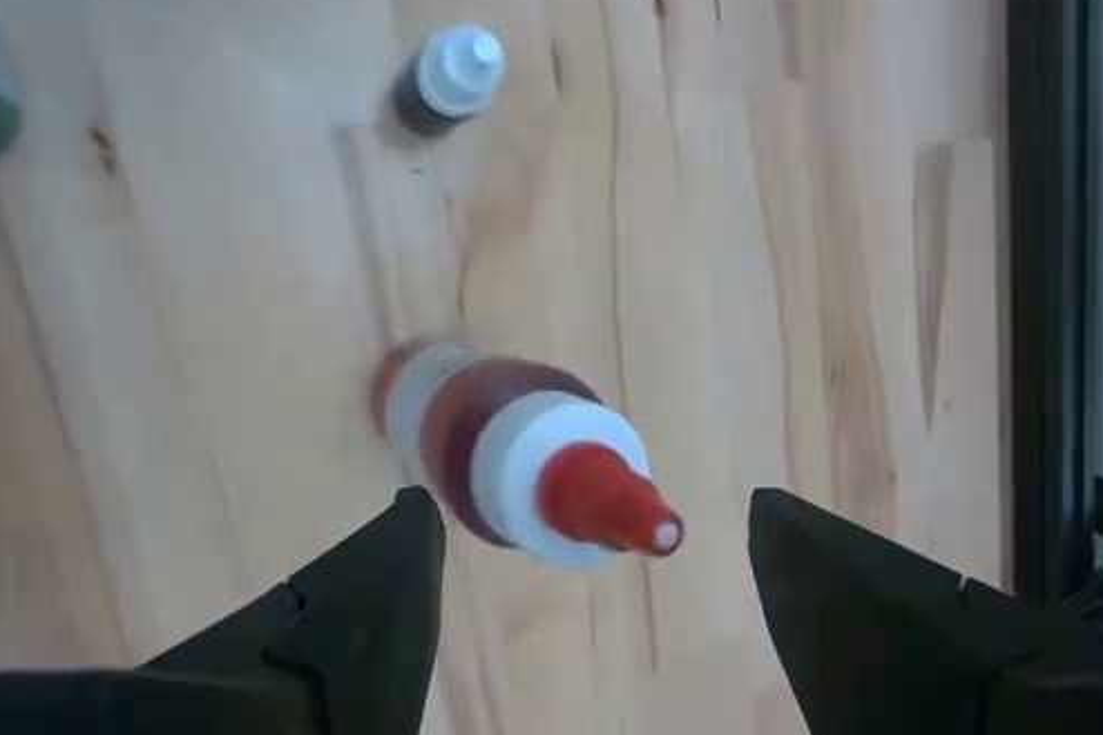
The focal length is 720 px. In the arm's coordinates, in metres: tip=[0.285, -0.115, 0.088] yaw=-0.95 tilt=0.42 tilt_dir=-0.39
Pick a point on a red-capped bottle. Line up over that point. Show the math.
Red-capped bottle: at (528, 468)
Spot straight below the gripper: (600, 513)
Error right in the image ≈ -0.009 m
Error up in the image ≈ 0.005 m
Image right, in the arm's axes = (cos(yaw), sin(yaw)) = (cos(-0.95), sin(-0.95)) = (0.582, -0.813)
Image up, in the arm's axes = (-sin(yaw), cos(yaw)) = (0.813, 0.582)
Move = error right * image right + error up * image up = -0.009 * (0.582, -0.813) + 0.005 * (0.813, 0.582) = (-0.001, 0.010) m
New position = tip + move = (0.285, -0.115) + (-0.001, 0.010) = (0.284, -0.105) m
Length of the move = sqrt((-0.001)^2 + 0.010^2) = 0.010 m
Lined up before the move (within 0.02 m)? 0.010 < 0.02, so yes
